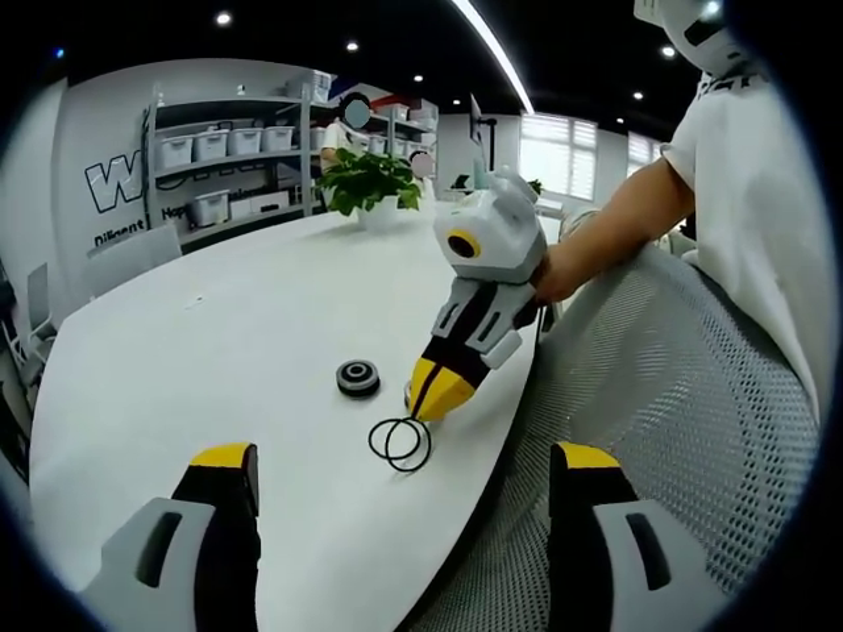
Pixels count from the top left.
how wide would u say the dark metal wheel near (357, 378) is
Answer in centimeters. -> About 4.1 centimeters.
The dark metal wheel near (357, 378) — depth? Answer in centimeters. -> About 26.1 centimeters.
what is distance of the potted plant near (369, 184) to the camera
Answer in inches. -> About 32.2 inches.
